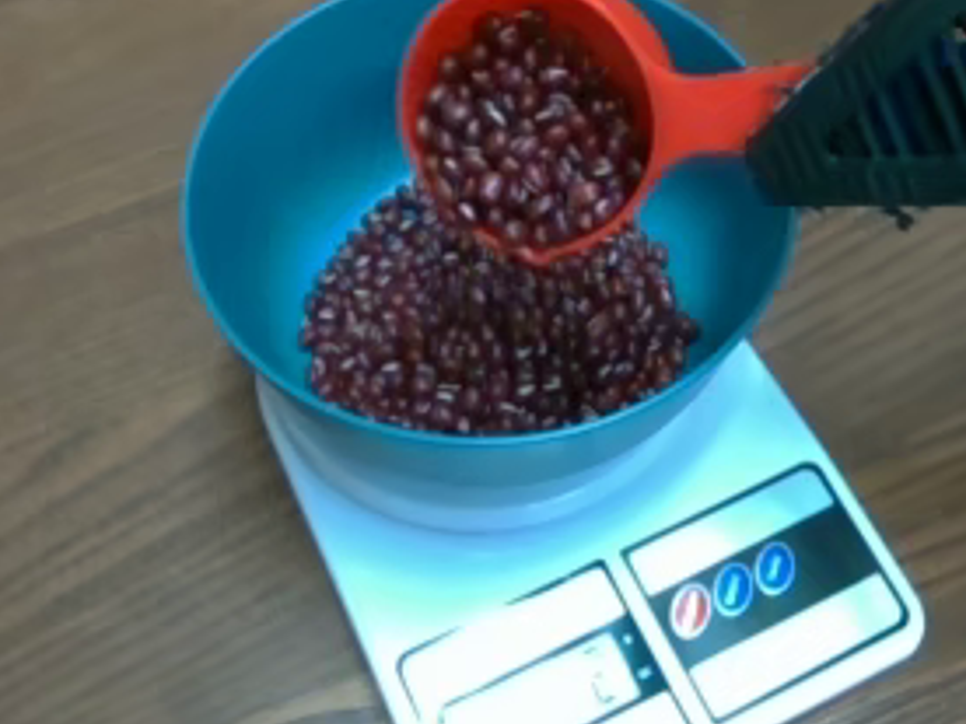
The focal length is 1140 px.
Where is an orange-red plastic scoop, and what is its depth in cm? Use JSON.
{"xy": [551, 113], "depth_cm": 25.8}
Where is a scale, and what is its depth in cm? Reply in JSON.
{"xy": [614, 617], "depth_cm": 32.9}
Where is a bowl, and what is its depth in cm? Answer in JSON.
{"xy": [295, 152], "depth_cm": 35.5}
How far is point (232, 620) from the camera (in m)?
0.353
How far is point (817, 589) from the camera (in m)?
0.333
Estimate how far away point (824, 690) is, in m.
0.322
